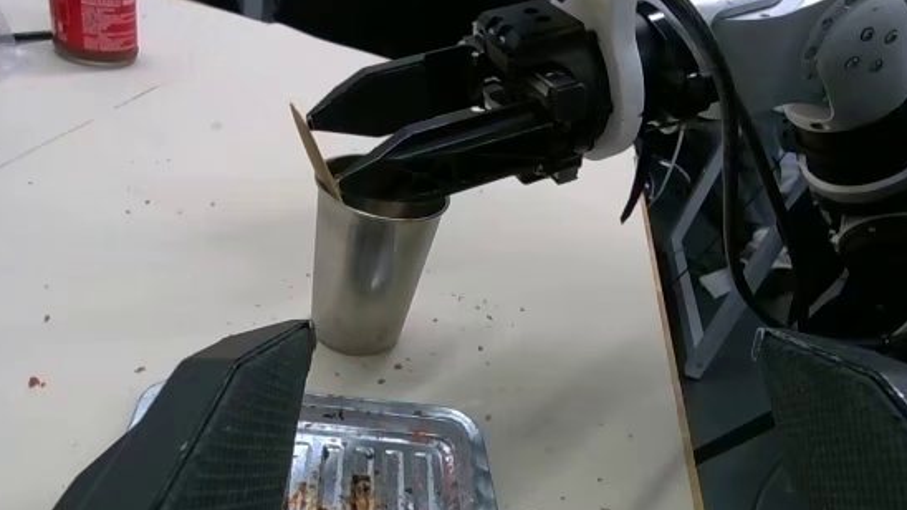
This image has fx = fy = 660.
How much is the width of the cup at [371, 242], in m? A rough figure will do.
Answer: about 0.05 meters
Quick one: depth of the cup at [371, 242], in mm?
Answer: about 272 millimeters
